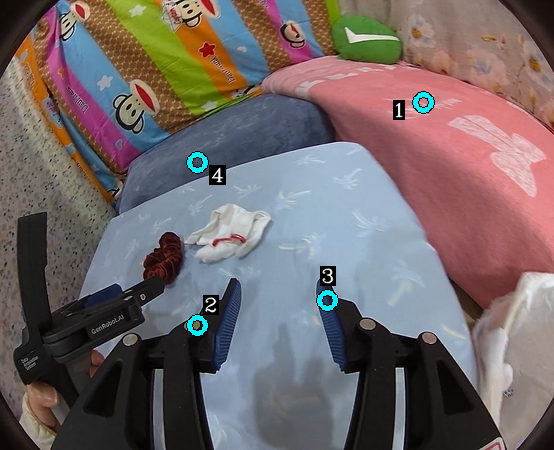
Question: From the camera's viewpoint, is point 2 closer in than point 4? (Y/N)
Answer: Y

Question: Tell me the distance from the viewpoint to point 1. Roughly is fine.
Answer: about 13in

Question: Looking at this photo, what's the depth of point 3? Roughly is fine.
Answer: about 4in

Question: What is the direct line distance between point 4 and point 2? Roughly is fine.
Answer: about 22in

